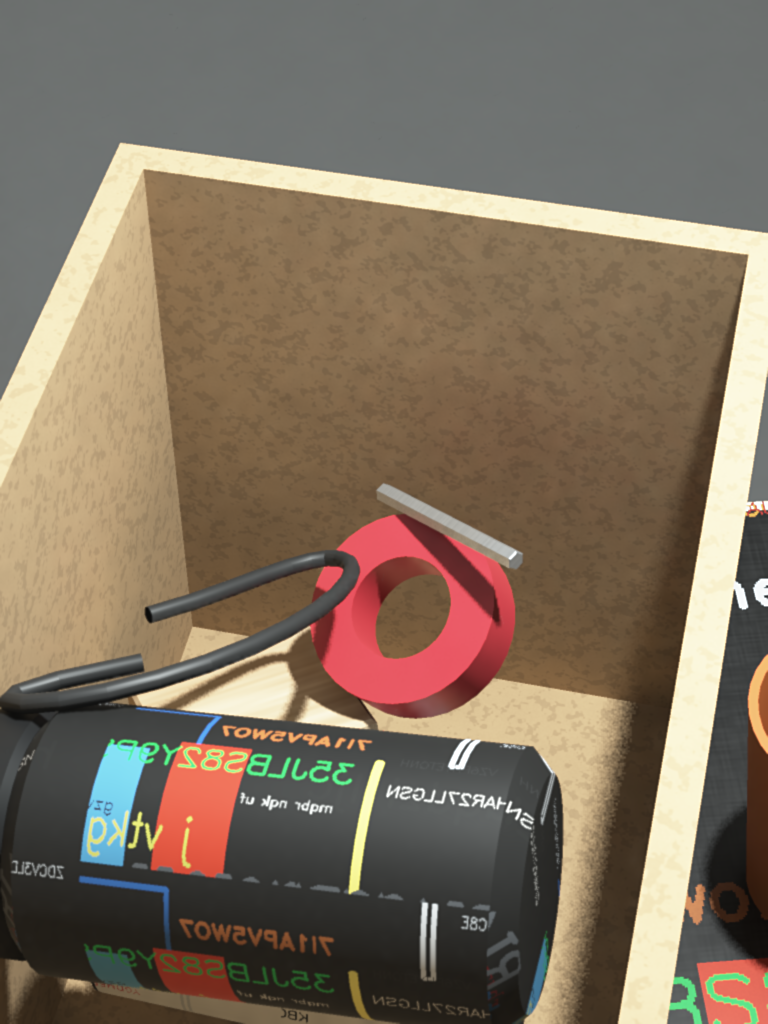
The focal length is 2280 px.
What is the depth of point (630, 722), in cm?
80.8
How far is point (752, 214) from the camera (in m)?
2.302
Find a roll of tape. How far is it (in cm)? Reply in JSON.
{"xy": [455, 650], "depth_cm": 67.0}
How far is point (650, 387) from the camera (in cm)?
69.7
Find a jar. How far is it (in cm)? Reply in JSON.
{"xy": [280, 862], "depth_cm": 53.2}
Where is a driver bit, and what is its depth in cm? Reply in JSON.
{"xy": [450, 526], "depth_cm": 67.0}
